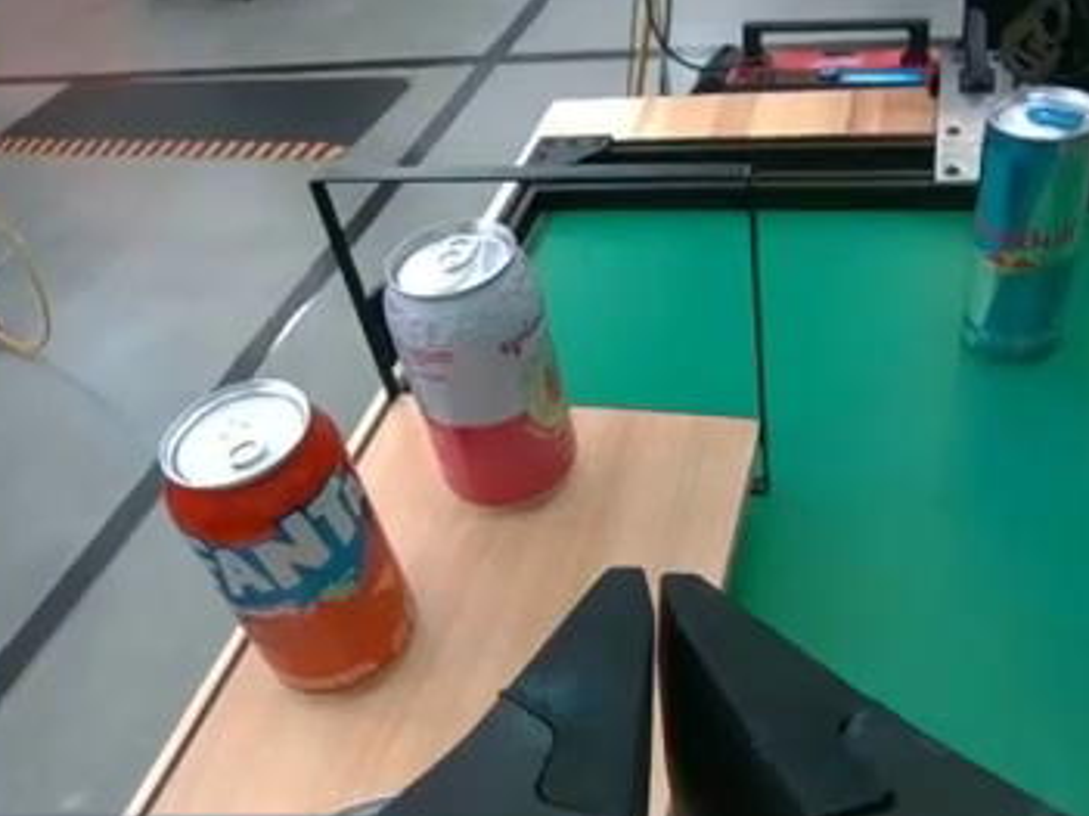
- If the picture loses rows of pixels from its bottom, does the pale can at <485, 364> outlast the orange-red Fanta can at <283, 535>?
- yes
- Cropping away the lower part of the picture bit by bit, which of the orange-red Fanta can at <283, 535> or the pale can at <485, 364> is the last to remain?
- the pale can
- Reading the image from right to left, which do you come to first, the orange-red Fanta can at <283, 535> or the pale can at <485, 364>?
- the pale can
